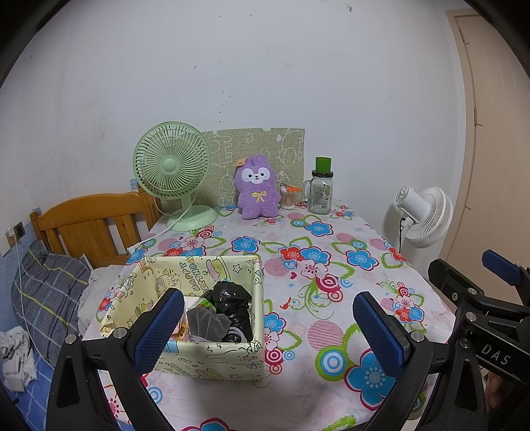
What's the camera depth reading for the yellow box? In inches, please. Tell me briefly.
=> Estimated at 11.9 inches.
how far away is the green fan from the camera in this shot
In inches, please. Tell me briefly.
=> The camera is 17.6 inches from the green fan.
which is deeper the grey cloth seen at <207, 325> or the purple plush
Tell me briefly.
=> The purple plush is more distant.
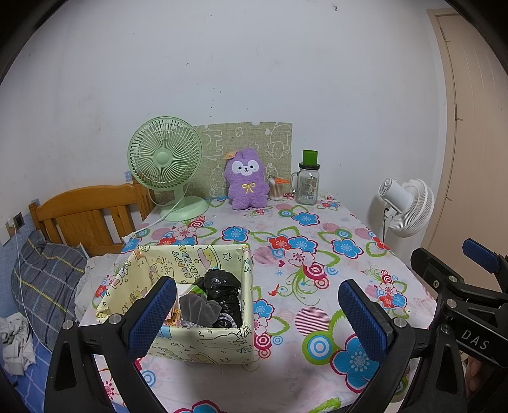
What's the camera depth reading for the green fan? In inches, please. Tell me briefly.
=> Estimated at 17.5 inches.
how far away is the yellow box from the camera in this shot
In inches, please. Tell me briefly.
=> The camera is 11.9 inches from the yellow box.
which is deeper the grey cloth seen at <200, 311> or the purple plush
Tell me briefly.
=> The purple plush is more distant.
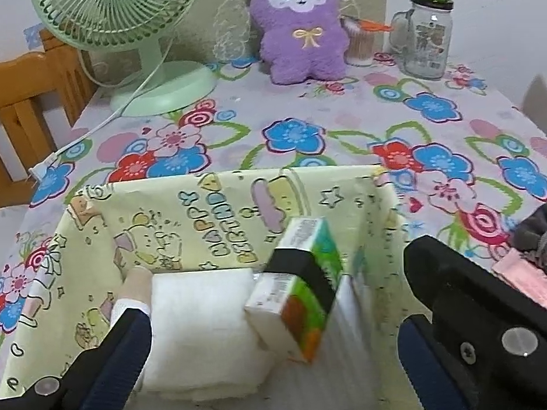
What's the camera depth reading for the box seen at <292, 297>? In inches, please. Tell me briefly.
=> Estimated at 6.9 inches.
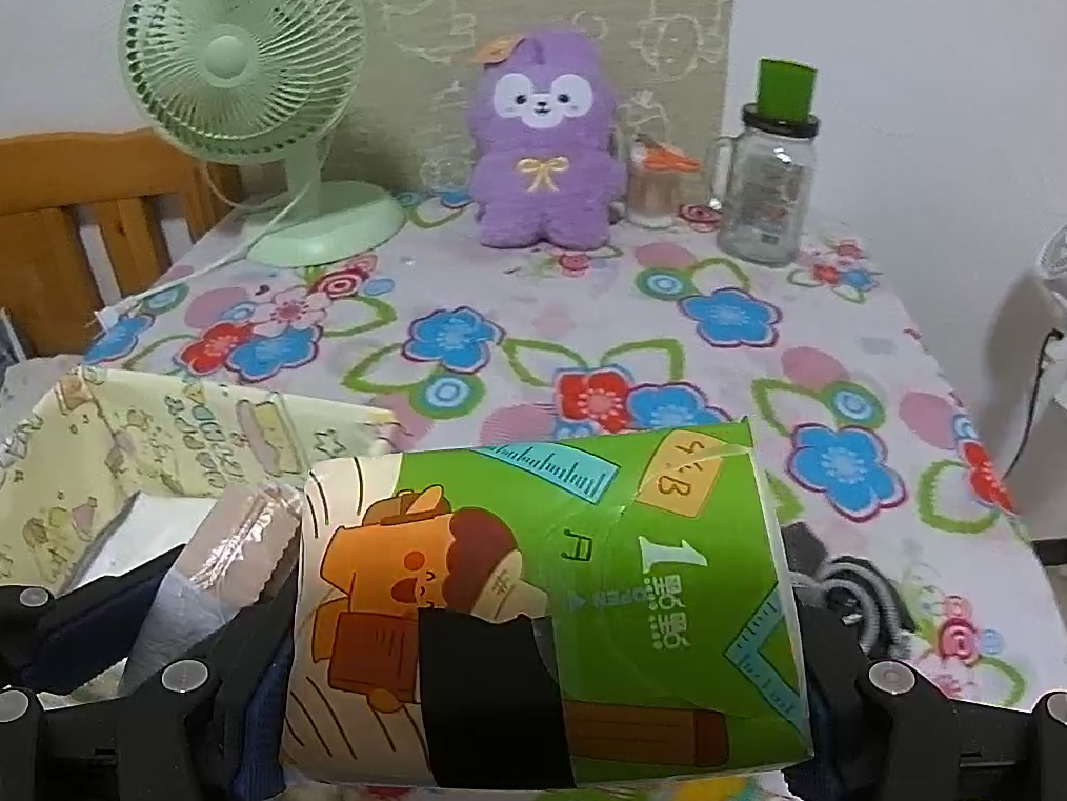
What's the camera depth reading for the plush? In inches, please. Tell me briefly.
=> Estimated at 21.7 inches.
